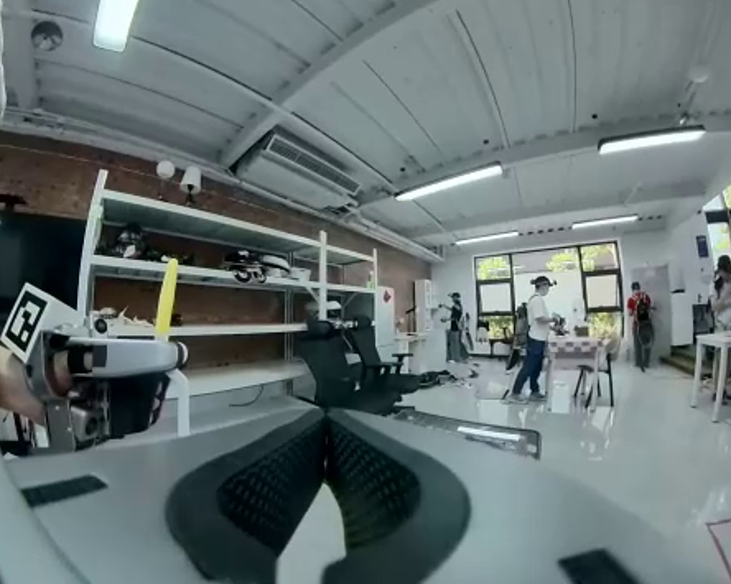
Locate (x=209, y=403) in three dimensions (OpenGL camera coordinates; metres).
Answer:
(-1.477, -1.108, -2.001)

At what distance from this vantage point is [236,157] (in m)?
2.115

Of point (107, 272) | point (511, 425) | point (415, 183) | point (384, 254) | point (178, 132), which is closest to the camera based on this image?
point (107, 272)

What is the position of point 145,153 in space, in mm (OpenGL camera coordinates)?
(-1964, 1281, -1551)

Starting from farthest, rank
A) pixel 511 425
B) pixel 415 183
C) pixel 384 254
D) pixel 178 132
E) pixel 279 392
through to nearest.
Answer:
pixel 384 254
pixel 415 183
pixel 279 392
pixel 511 425
pixel 178 132

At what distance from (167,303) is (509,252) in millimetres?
6985

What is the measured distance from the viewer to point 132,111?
1323mm

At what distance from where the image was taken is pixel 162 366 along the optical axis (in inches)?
6.54

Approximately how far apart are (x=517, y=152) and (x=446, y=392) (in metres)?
3.202

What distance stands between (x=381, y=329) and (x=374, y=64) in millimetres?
2956

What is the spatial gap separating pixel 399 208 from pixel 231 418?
3.924 meters

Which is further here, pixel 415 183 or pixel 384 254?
pixel 384 254

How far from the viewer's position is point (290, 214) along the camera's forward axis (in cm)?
304.0

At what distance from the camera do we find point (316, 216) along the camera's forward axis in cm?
344.0

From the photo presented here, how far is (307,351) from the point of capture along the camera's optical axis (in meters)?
2.119

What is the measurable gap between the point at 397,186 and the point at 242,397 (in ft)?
10.708

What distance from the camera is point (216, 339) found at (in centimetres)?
217.2

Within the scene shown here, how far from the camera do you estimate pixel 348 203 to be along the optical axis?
320.4 cm

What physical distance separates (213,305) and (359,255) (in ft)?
6.005

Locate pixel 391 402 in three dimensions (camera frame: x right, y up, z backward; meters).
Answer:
(0.219, -0.890, -1.925)

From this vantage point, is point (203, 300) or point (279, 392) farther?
point (279, 392)

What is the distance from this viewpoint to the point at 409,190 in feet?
9.176

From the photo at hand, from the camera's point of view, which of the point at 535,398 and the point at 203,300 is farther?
the point at 535,398
